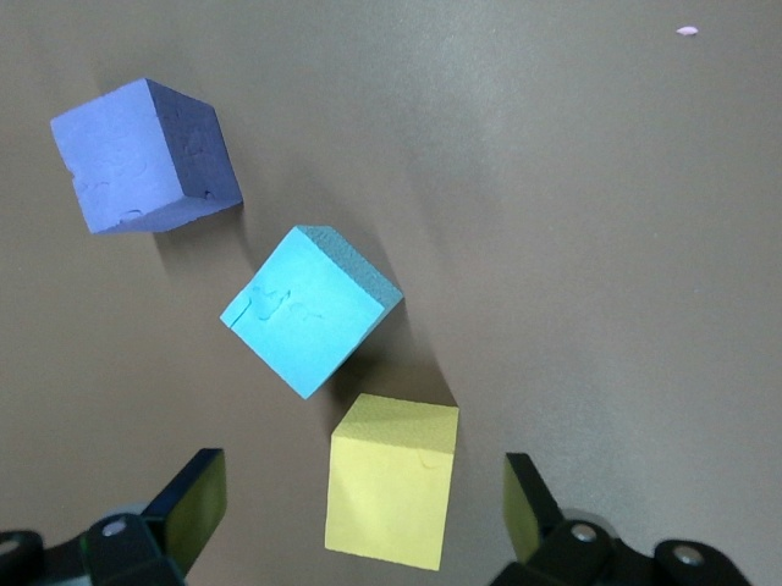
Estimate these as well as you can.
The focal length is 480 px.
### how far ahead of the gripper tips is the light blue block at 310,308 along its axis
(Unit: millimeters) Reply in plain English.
Along the tool axis, the light blue block at 310,308 sits beyond the tool tip by 65 millimeters.

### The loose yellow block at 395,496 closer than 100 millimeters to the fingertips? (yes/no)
Yes

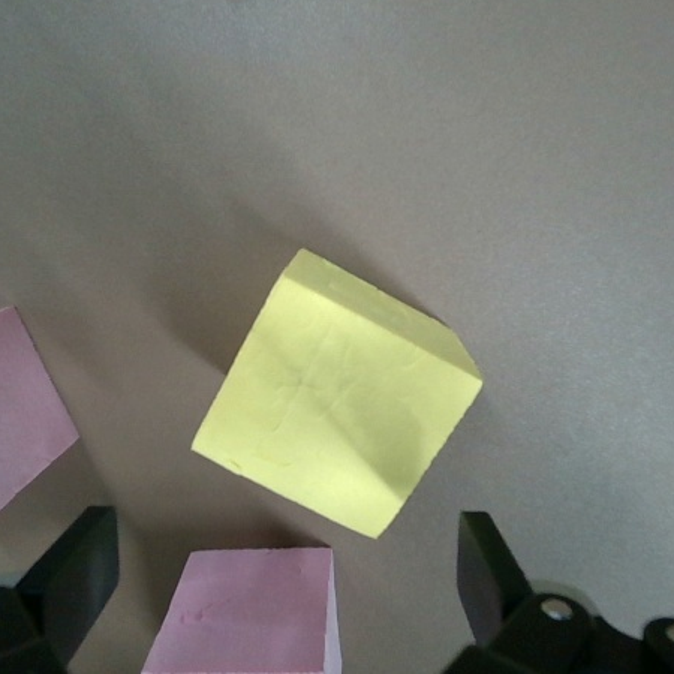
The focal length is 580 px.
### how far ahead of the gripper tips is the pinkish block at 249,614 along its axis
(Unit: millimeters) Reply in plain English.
Along the tool axis, the pinkish block at 249,614 sits beyond the tool tip by 41 millimeters.

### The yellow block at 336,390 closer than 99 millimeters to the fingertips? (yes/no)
Yes

